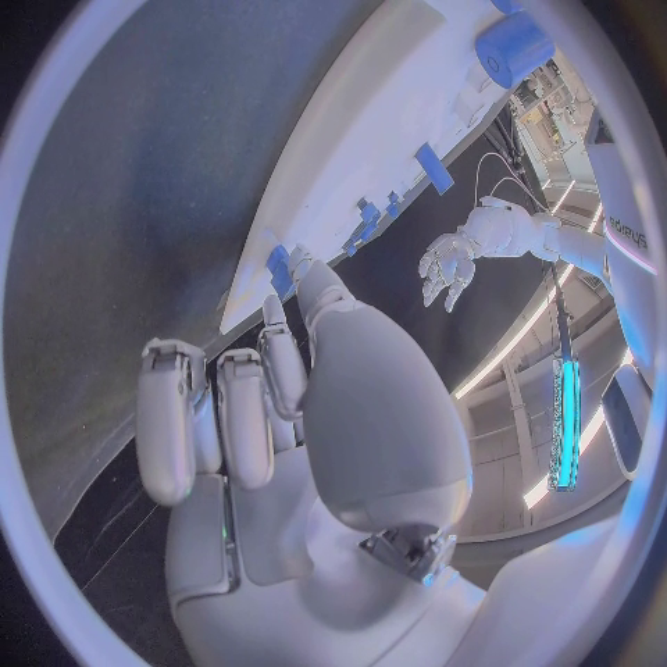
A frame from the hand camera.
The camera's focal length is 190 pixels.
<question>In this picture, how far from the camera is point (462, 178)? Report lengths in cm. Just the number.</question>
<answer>63.4</answer>
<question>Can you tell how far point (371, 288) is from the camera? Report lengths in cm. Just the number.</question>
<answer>108.7</answer>
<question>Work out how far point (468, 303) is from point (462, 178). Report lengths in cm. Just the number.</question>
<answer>62.7</answer>
